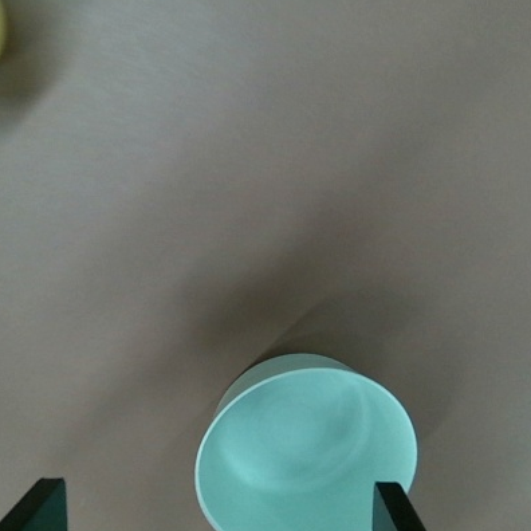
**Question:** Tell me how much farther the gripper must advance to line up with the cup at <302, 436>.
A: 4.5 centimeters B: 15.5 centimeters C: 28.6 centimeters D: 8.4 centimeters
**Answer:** B

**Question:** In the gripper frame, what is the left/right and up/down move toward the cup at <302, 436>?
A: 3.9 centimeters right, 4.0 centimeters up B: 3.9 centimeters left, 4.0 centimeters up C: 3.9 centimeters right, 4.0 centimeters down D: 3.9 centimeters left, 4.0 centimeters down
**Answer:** C

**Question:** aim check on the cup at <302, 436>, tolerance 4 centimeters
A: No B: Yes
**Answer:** A

